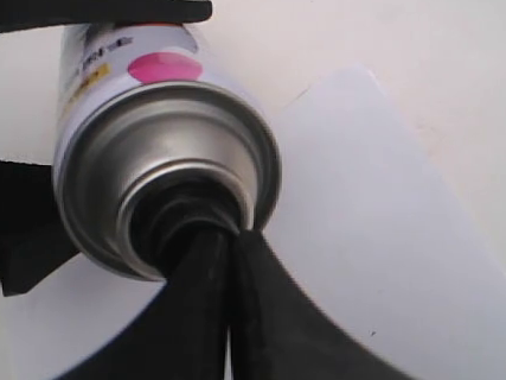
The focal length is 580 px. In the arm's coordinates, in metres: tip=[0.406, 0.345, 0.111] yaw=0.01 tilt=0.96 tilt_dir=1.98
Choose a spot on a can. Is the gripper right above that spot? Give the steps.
Can: at (162, 137)
Going straight down, the gripper lands at: (377, 375)
Gap right in the picture ≈ -0.012 m
Gap up in the picture ≈ 0.037 m
Picture right, in the arm's axes = (cos(yaw), sin(yaw)) = (cos(0.01), sin(0.01)) = (1.000, 0.010)
Picture up, in the arm's axes = (-sin(yaw), cos(yaw)) = (-0.010, 1.000)
Move = gap right × picture right + gap up × picture up = -0.012 × (1.000, 0.010) + 0.037 × (-0.010, 1.000) = (-0.012, 0.037) m
Goal = tip + move = (0.406, 0.345) + (-0.012, 0.037) = (0.394, 0.382) m
Distance to move = √((-0.012)² + 0.037²) = 0.039 m
Lined up (within 0.02 m)? 0.039 ≥ 0.02, so no
